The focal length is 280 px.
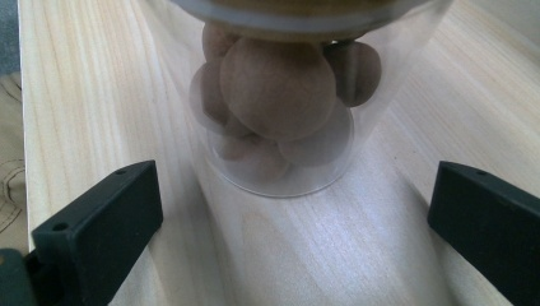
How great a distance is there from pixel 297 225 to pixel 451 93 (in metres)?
0.11

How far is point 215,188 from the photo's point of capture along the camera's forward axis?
0.407 feet

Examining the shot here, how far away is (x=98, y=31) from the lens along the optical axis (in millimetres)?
166

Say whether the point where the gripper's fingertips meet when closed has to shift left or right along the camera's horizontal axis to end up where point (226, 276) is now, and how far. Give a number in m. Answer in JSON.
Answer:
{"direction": "left", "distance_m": 0.026}

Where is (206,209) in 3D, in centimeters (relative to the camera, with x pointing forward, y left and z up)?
(12.0, 2.7, -2.4)

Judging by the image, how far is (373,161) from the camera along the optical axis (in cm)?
12.8

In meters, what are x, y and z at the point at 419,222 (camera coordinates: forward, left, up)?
(0.112, -0.061, -0.028)

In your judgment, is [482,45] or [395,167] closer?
[395,167]

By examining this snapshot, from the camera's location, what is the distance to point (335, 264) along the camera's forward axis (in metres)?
0.11

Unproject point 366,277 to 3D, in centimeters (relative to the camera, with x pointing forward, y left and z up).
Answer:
(10.7, -3.8, -4.8)

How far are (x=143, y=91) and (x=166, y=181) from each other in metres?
0.06

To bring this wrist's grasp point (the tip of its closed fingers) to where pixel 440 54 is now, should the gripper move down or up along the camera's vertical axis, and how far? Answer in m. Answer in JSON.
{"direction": "up", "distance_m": 0.066}

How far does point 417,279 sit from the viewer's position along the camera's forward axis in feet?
0.35

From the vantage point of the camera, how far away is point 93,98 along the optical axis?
142 millimetres

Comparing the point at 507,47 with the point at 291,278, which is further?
the point at 507,47

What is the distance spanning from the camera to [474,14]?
186 mm

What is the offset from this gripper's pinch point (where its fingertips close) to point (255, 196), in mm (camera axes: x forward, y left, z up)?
(10, 15, -13)

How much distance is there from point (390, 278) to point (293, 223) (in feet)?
0.14

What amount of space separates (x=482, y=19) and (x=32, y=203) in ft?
0.88

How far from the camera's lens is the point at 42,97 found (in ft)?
0.48

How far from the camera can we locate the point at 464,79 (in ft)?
0.51

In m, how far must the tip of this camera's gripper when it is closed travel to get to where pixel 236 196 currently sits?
0.03

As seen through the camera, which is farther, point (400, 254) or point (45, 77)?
point (45, 77)

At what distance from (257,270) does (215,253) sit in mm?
18
